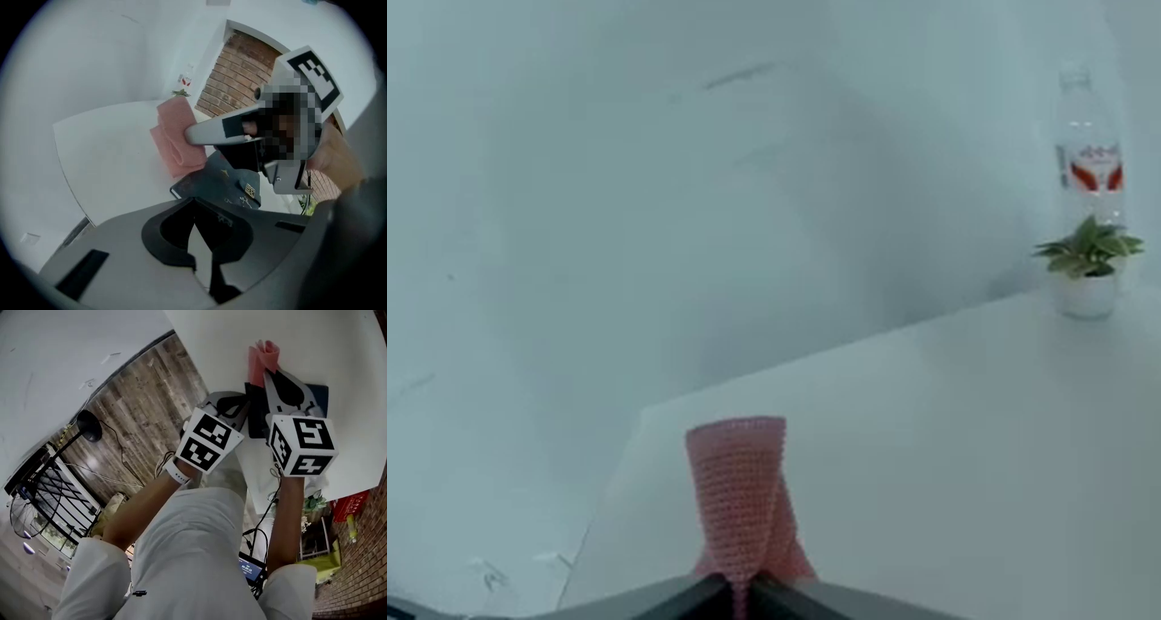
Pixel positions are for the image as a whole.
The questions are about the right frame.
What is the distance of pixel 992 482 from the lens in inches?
5.89

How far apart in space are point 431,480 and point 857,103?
994 millimetres

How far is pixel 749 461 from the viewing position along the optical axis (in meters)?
0.097

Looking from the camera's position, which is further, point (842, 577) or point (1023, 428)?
point (1023, 428)

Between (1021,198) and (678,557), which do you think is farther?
(1021,198)

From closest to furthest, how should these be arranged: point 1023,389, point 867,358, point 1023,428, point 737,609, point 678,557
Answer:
1. point 737,609
2. point 678,557
3. point 1023,428
4. point 1023,389
5. point 867,358

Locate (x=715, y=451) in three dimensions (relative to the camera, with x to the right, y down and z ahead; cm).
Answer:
(-1.8, 4.3, 9.9)

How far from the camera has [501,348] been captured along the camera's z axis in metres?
0.419

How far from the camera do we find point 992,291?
16.61 inches

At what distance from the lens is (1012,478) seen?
0.484 ft

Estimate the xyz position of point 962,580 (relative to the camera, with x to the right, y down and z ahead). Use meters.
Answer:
(0.083, 0.106, 0.106)

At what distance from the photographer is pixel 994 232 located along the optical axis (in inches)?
16.07

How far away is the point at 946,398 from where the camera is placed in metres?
0.226

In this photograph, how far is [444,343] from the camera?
411 millimetres

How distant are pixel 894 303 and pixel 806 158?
19.8 centimetres

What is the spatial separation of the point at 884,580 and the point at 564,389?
1.564ft

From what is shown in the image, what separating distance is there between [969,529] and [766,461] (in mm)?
112

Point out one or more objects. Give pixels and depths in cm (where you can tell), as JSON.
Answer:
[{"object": "small green plant", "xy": [1087, 253]}, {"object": "cloth", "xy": [739, 476], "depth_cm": 9.5}, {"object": "clear bottle", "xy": [1091, 145]}, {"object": "table", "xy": [1030, 441], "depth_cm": 16.6}]
